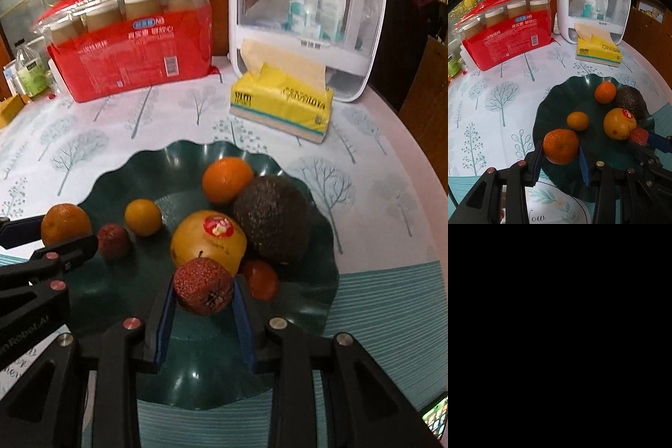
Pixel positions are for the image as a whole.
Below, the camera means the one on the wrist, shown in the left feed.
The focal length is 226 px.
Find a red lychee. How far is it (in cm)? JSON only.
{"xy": [203, 285], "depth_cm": 10.4}
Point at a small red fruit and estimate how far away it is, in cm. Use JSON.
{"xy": [260, 278], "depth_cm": 15.0}
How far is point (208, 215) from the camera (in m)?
0.149
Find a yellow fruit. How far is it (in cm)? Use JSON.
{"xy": [208, 239], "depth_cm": 13.7}
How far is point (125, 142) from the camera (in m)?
0.279
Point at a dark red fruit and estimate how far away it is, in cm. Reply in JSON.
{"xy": [113, 240], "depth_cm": 17.4}
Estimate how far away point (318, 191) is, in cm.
22.2
